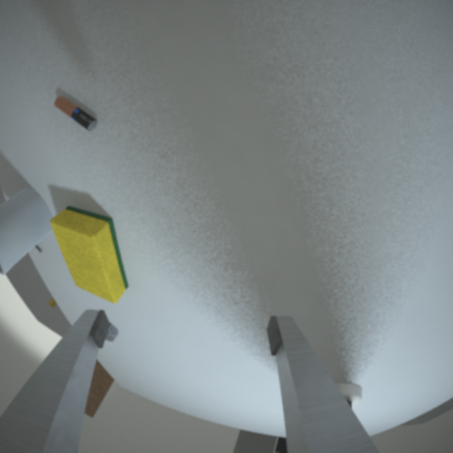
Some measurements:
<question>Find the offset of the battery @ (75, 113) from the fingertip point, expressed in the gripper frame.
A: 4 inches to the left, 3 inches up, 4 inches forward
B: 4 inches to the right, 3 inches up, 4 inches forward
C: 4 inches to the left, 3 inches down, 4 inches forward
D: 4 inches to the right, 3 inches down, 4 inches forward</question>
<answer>A: 4 inches to the left, 3 inches up, 4 inches forward</answer>
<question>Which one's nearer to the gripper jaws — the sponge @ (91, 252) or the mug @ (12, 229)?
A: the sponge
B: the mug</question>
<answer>A: the sponge</answer>
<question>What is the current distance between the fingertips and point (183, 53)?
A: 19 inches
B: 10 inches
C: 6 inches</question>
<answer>C: 6 inches</answer>
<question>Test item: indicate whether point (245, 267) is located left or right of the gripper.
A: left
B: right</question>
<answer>B: right</answer>
